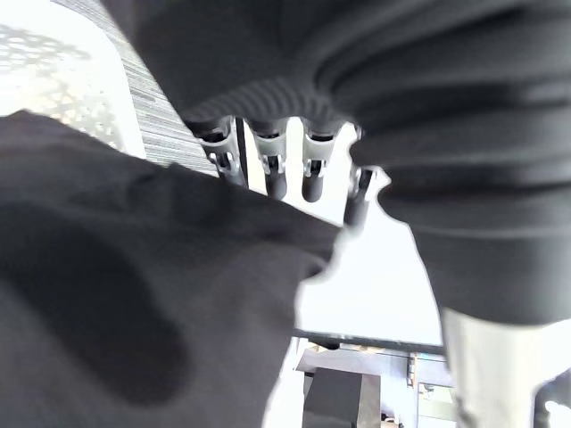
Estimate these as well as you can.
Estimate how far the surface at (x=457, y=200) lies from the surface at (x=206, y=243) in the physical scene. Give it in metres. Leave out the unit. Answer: 0.084
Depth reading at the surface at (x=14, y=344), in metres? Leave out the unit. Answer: 0.072
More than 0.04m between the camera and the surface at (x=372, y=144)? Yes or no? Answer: Yes.
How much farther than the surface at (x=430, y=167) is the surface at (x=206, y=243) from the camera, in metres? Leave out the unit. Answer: 0.040
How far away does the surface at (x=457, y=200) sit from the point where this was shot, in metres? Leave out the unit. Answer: 0.063
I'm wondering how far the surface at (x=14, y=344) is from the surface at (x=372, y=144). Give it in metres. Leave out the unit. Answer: 0.110
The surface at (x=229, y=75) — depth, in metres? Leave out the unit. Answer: 0.072
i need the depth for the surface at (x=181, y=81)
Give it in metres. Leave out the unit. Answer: 0.079
